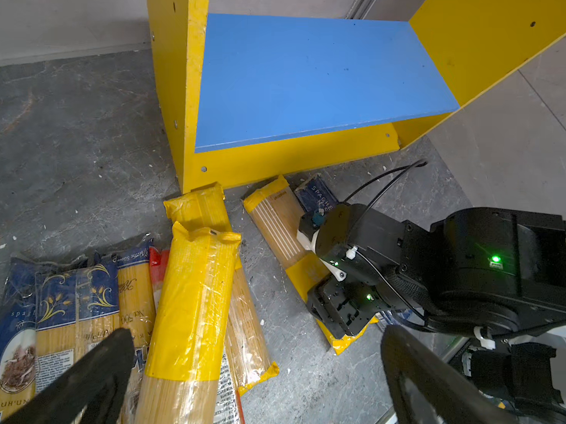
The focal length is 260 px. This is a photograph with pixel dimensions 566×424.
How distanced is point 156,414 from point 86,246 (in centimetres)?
21.6

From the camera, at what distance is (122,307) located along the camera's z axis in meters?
0.303

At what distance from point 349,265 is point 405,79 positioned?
36.8cm

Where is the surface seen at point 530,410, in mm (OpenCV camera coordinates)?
(337, 254, 405)

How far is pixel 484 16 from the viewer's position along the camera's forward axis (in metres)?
0.430

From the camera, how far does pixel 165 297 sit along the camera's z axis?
0.292 m

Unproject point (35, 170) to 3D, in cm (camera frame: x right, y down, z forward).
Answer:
(-35.3, -5.6, 33.0)

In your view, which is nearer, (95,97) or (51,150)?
(51,150)

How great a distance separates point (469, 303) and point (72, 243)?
1.445 feet

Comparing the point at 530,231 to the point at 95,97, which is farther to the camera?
the point at 95,97

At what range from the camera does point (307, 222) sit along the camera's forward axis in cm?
37.4

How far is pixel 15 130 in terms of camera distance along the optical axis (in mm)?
333

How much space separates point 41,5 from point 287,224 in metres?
0.486

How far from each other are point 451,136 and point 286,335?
62.0 centimetres

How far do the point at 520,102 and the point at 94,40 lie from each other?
2.753 feet

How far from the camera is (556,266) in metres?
0.193

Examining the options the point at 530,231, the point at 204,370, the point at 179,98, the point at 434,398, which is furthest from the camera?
the point at 204,370

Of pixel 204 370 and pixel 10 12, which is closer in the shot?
pixel 204 370

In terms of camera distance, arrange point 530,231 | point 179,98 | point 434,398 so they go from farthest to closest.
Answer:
point 179,98
point 530,231
point 434,398

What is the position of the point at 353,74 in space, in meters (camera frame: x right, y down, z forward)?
(0.111, -0.208, 0.415)

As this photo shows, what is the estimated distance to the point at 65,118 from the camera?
364mm

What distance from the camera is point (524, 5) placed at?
0.390 metres

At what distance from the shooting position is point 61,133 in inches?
14.00
